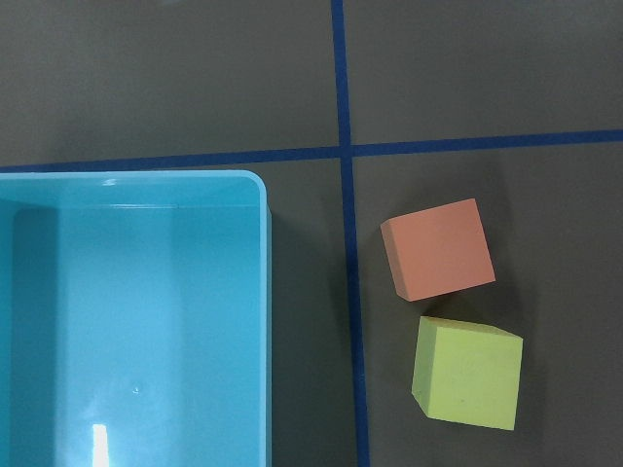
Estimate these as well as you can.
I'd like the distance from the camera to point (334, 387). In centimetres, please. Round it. 38 cm.
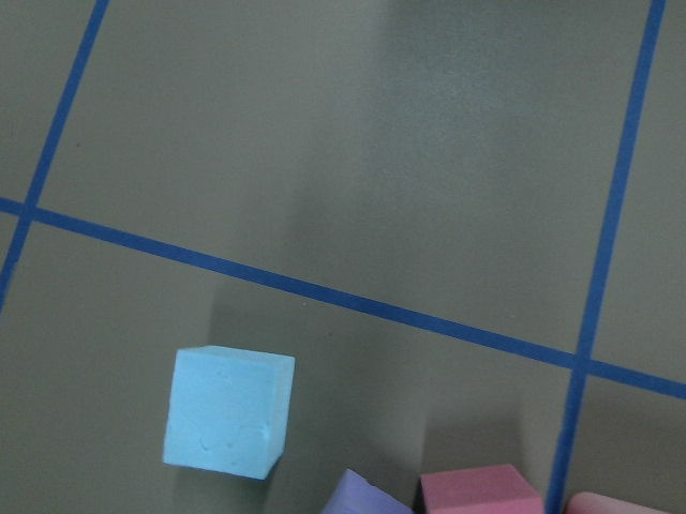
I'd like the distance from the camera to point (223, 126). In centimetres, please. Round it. 36 cm.
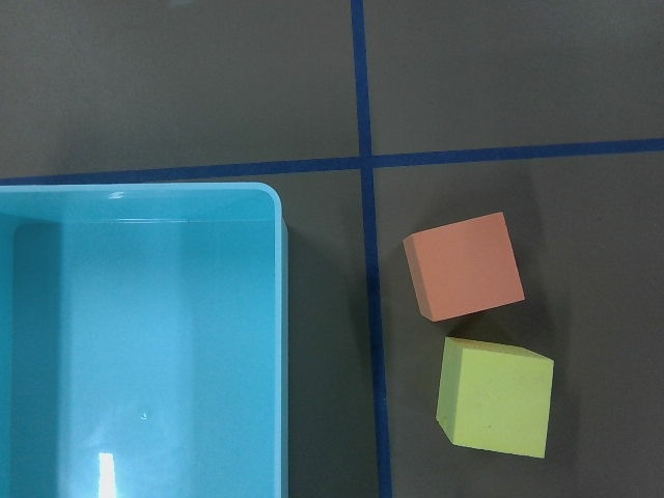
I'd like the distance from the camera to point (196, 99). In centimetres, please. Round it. 39 cm.
